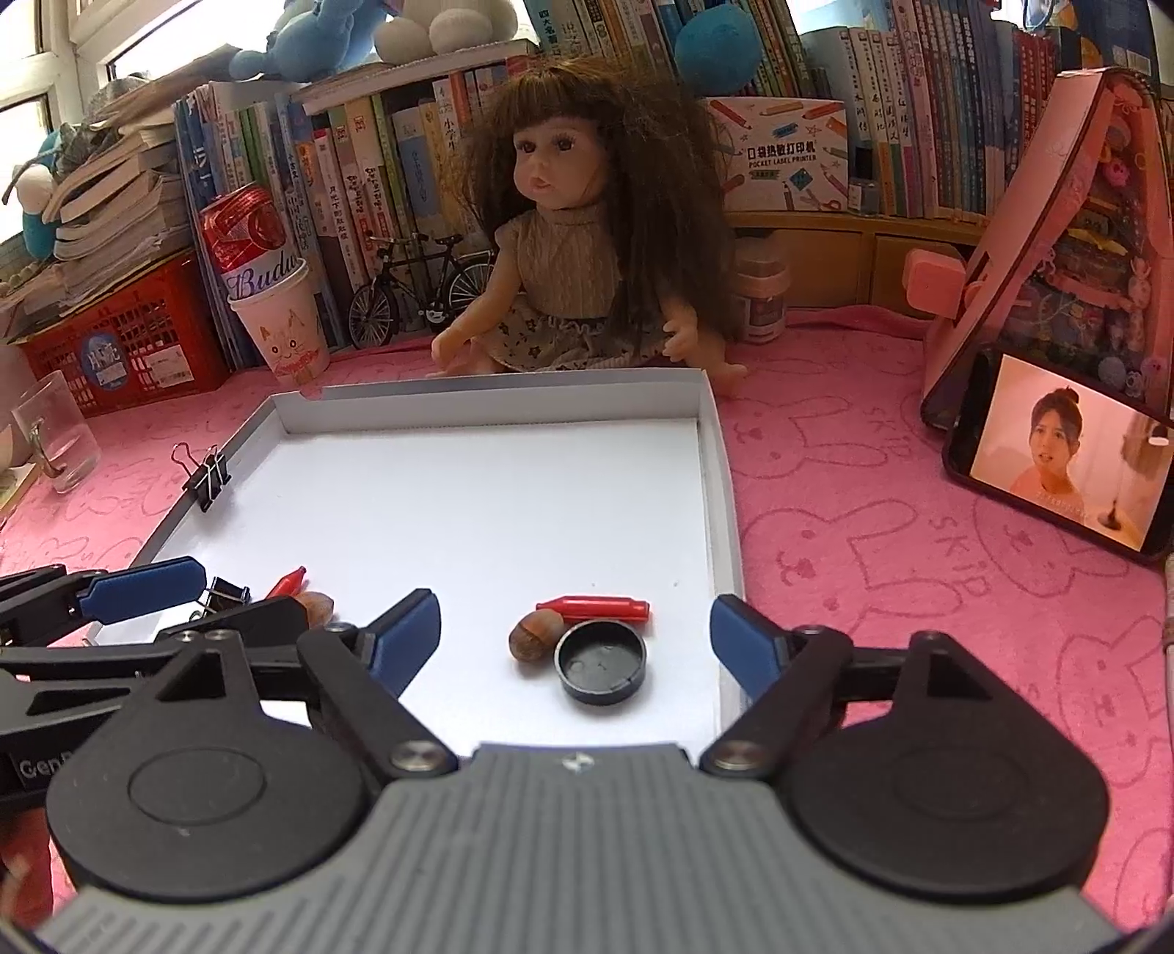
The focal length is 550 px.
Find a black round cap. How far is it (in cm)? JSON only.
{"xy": [601, 657], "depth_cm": 20.2}
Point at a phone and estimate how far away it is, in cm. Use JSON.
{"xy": [1021, 419], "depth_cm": 22.7}
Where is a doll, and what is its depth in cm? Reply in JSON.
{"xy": [593, 183], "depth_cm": 31.1}
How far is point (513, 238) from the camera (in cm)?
36.3
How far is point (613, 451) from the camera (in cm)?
30.7
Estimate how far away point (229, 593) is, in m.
0.23
